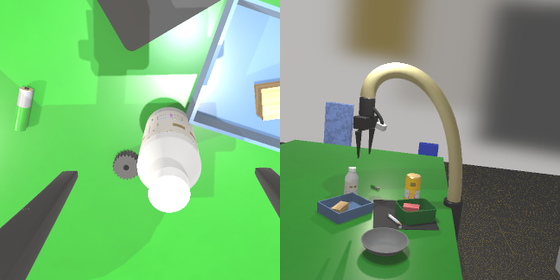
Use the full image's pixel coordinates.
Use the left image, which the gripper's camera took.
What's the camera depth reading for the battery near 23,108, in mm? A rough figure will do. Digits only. 325
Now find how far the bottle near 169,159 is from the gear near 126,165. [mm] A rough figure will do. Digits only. 140
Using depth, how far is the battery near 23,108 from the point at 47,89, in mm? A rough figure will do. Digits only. 33
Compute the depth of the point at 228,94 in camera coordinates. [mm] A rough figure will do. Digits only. 307
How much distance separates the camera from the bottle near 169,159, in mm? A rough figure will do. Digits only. 220
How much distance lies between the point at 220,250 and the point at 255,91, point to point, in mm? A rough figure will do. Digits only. 219
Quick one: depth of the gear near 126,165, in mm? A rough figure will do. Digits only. 353
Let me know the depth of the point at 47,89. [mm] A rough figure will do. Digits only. 328
